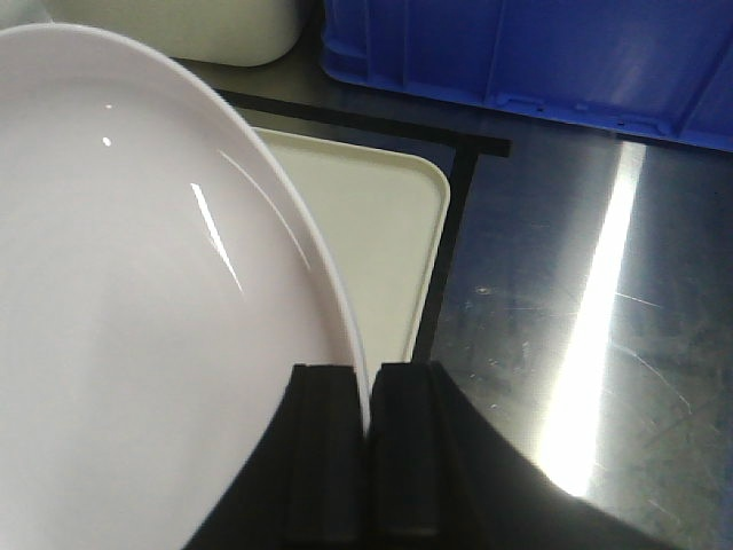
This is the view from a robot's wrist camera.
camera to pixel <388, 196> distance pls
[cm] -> 40.1
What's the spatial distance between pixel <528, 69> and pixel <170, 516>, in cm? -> 36.4
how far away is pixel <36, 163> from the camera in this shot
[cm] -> 16.4
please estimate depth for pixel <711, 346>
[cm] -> 33.4
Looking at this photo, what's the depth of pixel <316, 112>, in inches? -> 17.8
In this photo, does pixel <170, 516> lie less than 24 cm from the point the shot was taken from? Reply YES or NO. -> YES
